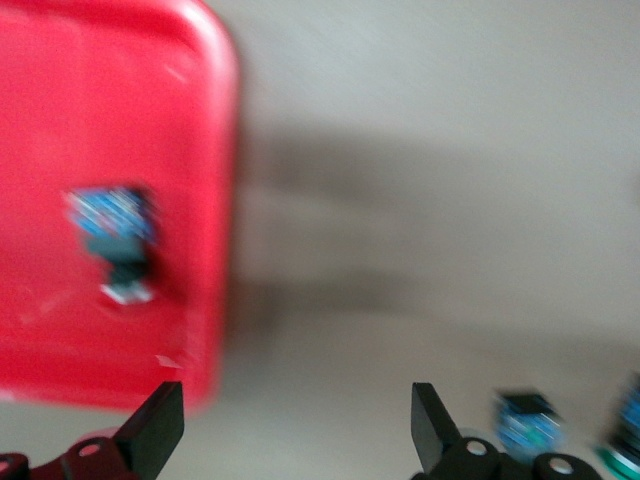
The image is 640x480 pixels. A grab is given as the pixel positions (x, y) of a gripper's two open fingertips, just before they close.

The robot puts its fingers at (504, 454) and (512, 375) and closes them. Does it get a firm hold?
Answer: Yes

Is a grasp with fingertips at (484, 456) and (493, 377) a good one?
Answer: No

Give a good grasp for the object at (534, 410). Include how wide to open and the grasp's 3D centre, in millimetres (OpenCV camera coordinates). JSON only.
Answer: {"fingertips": [[470, 420], [569, 417]], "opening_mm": 75, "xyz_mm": [150, 133, 292]}

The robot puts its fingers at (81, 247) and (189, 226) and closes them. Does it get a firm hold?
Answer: Yes

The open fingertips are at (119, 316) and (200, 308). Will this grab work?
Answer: No

